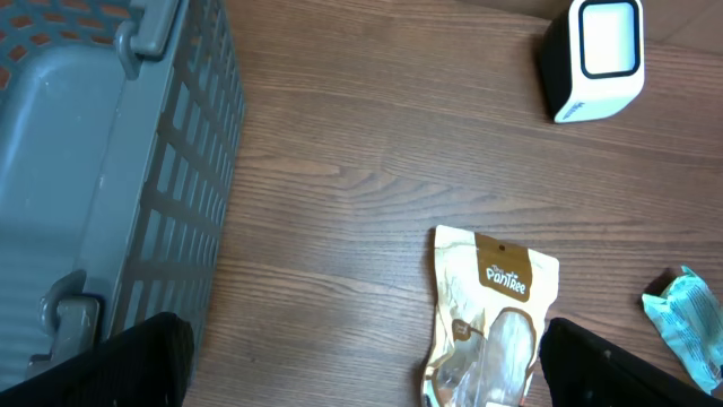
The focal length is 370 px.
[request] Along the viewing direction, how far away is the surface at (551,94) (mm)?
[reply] 444
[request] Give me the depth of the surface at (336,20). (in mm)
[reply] 456
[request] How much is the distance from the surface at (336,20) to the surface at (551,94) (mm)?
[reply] 280
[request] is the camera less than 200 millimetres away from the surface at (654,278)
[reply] no
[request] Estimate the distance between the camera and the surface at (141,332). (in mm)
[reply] 80
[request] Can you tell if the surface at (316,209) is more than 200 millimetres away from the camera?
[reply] yes
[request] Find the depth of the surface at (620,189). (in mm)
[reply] 447
